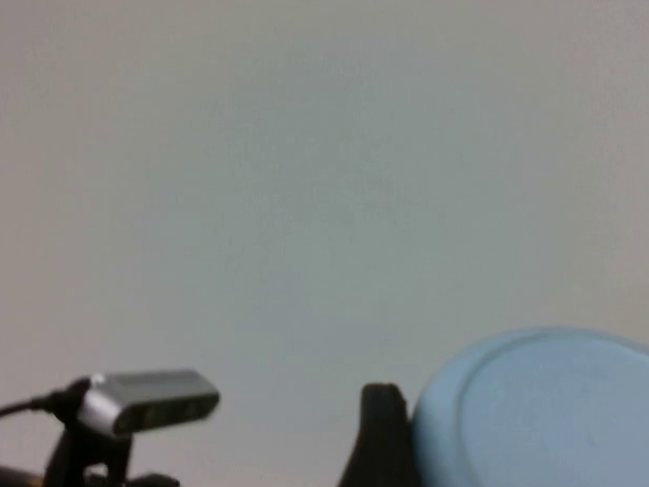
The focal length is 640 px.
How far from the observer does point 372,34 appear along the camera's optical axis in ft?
1.744

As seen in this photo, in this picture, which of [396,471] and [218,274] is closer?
[396,471]

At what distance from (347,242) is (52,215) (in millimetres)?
274

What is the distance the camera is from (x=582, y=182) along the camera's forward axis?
53.0 cm

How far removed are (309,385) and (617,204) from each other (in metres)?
0.306

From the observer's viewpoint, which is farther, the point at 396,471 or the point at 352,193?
the point at 352,193

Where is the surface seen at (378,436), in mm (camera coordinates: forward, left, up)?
(97, -8, -29)

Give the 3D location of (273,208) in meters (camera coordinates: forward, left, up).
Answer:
(0.564, 0.045, 0.031)

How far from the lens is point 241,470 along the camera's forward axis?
61.9 centimetres

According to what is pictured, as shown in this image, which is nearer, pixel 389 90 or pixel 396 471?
pixel 396 471

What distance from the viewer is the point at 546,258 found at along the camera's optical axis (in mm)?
550

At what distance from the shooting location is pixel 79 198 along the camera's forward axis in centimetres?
58.3

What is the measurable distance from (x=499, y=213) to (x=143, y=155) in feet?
1.029

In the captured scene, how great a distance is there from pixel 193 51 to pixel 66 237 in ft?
0.682

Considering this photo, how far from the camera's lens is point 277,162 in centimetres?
55.7

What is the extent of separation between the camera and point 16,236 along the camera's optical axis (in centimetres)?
59.7

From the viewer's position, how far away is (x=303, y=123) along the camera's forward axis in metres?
0.549
